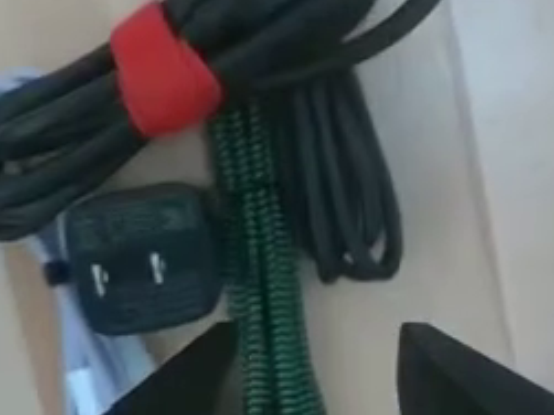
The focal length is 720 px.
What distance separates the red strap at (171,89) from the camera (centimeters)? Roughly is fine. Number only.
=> 15
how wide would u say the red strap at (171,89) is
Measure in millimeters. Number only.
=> 18
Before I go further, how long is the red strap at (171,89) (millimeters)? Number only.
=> 26
